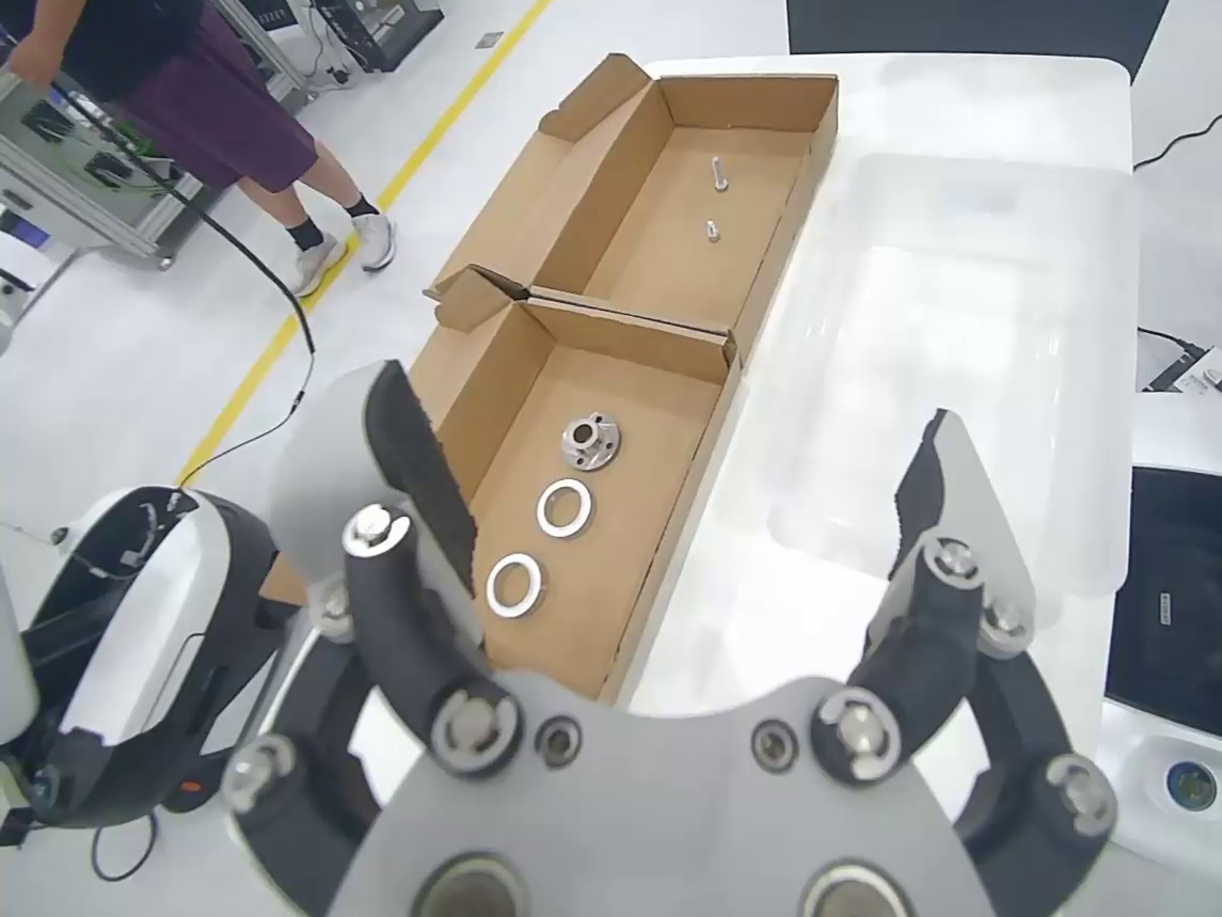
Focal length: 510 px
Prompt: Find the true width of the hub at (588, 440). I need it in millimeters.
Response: 56mm

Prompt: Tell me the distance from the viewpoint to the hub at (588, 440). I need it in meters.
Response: 0.463m

